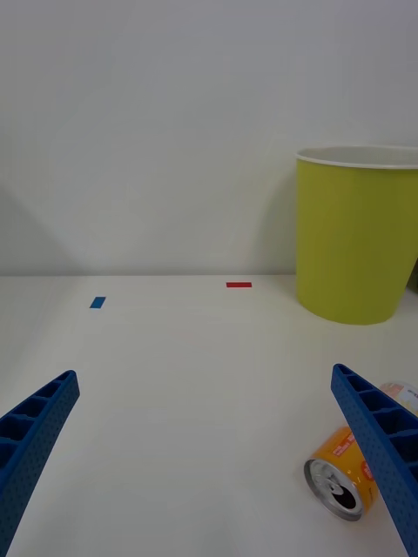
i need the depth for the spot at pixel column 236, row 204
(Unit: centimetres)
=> Around 61.5 cm.
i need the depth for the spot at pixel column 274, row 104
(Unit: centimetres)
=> Around 53.8 cm.
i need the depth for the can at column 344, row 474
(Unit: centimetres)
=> Around 25.3 cm.
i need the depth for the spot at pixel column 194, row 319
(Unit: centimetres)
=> Around 52.9 cm.
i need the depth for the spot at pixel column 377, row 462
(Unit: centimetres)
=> Around 10.0 cm.
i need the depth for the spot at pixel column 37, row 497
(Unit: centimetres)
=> Around 27.8 cm.
